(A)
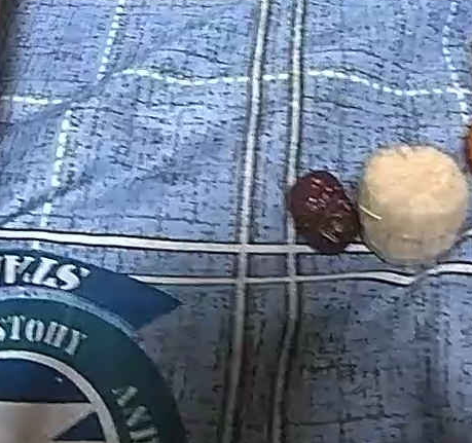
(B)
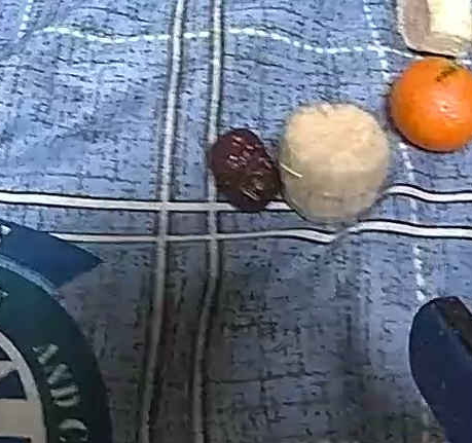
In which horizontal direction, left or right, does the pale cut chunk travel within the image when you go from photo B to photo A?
Right
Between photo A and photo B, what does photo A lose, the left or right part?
Right
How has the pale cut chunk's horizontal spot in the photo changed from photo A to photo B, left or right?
Left
